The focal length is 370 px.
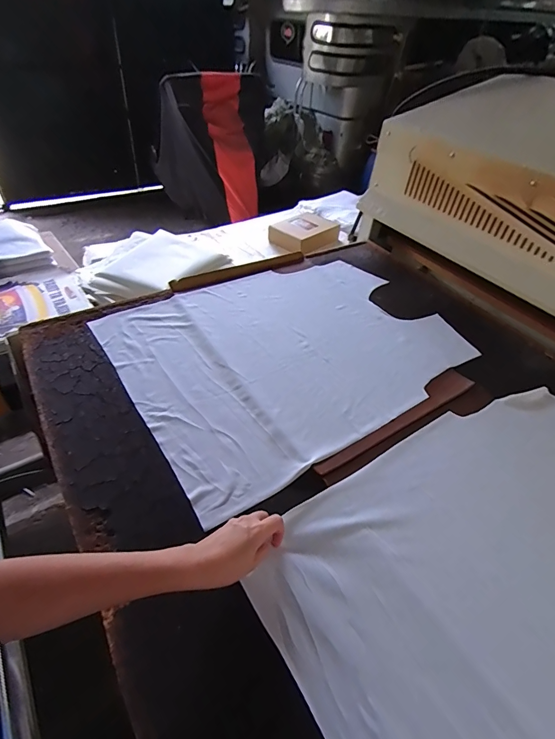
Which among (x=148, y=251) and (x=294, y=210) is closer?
(x=148, y=251)

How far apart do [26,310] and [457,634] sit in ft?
4.221

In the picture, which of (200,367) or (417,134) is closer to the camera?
(200,367)

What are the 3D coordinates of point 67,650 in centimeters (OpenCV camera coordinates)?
(-49.4, 66.1, 88.1)

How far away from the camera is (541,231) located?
0.874 m

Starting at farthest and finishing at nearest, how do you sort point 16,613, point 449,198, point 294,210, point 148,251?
1. point 294,210
2. point 148,251
3. point 449,198
4. point 16,613

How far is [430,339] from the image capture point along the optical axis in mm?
880

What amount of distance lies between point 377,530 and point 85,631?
2.650ft

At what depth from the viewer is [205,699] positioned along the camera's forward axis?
45.5 centimetres

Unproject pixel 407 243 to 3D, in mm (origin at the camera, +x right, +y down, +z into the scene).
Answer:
(434, -420, 1251)

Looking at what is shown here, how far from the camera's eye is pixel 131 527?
20.45 inches

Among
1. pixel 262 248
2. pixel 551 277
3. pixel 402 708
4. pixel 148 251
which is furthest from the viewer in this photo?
pixel 262 248

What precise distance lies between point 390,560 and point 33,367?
0.703 meters

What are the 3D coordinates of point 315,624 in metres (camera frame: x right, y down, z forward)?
(0.047, 0.313, 0.460)

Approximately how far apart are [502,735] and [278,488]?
36.3 centimetres

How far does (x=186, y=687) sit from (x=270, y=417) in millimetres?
384

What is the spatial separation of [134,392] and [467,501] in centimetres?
59.5

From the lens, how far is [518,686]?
428 mm

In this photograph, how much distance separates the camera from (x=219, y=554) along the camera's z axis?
43.1 cm

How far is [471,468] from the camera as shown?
0.637 meters

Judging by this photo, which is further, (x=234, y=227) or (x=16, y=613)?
(x=234, y=227)

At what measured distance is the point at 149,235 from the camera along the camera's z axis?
1.369m

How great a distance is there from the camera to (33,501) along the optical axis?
1.469m
